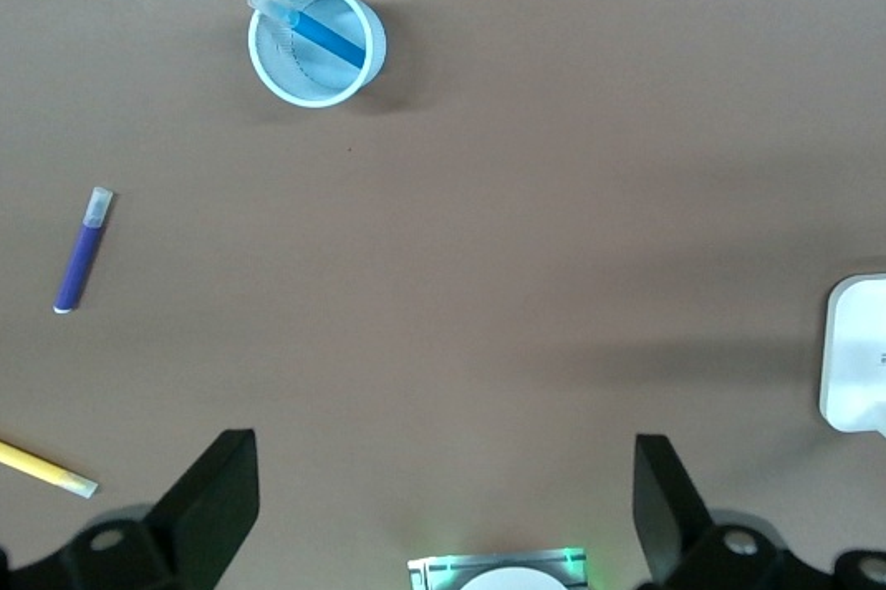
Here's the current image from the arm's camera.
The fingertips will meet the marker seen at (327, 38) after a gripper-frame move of 11.4 centimetres to the left, 15.7 centimetres up and 35.0 centimetres forward.
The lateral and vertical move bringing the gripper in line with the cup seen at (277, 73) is 15.3 centimetres to the left and 13.1 centimetres up.
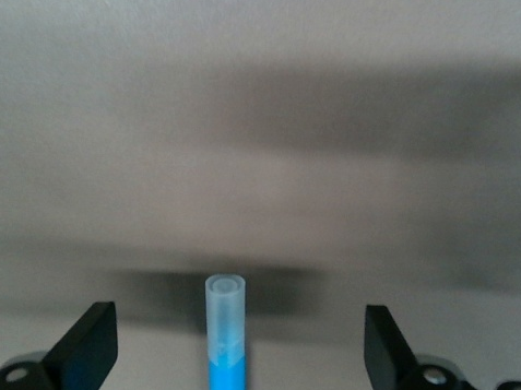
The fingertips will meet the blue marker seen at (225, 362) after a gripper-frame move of 0.9 centimetres to the left, 2.3 centimetres down and 0.5 centimetres forward.
